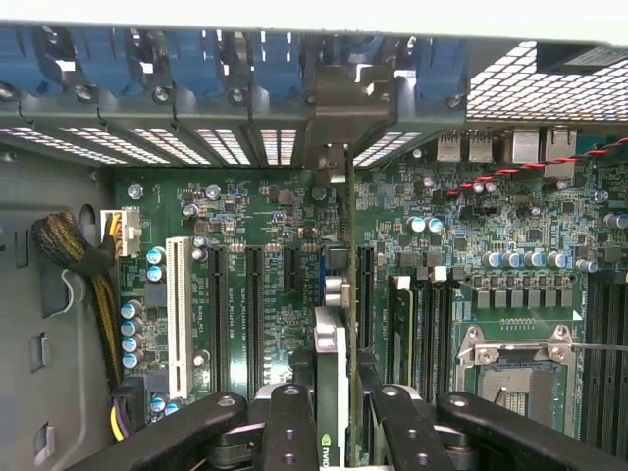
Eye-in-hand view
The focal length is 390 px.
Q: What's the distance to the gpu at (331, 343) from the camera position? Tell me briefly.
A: About 134 mm from the camera.
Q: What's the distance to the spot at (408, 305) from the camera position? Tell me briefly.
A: About 196 mm from the camera.
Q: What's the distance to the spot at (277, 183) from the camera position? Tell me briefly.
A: About 216 mm from the camera.
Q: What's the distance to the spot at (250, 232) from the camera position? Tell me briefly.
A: About 216 mm from the camera.
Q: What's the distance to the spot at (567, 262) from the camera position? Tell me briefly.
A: About 228 mm from the camera.
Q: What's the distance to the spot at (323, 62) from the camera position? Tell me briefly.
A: About 107 mm from the camera.
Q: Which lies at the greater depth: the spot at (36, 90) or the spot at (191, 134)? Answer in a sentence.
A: The spot at (191, 134) is farther.
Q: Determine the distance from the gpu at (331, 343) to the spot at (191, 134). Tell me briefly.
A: 84 mm
